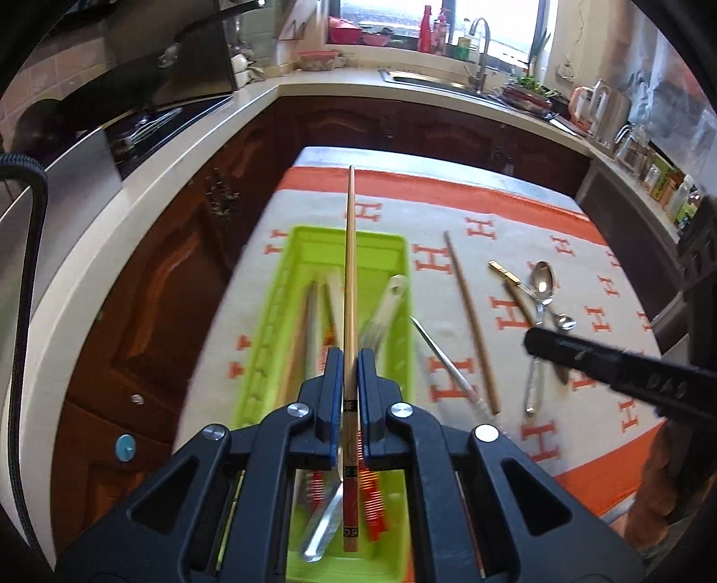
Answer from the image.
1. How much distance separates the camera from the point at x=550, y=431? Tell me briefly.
The depth of the point at x=550, y=431 is 18.6 centimeters.
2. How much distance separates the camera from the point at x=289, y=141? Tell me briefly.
The depth of the point at x=289, y=141 is 76.4 centimeters.
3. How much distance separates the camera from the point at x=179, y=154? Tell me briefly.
The depth of the point at x=179, y=154 is 29.2 centimeters.
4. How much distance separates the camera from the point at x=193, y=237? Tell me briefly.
The depth of the point at x=193, y=237 is 39.5 centimeters.
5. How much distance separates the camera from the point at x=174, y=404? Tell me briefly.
The depth of the point at x=174, y=404 is 32.6 centimeters.
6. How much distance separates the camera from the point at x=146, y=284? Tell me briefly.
The depth of the point at x=146, y=284 is 27.9 centimeters.
